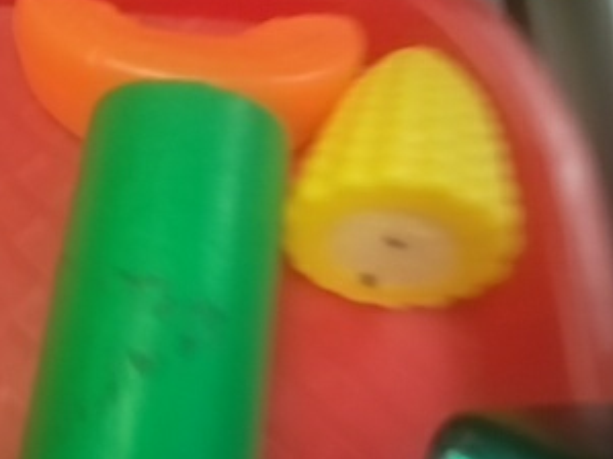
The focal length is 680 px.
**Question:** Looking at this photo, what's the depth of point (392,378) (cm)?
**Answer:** 11.3 cm

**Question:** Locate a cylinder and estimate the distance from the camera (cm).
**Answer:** (154,337), 8.0 cm

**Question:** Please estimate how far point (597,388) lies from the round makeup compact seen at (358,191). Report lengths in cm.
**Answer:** Not found

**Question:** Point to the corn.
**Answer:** (411,179)

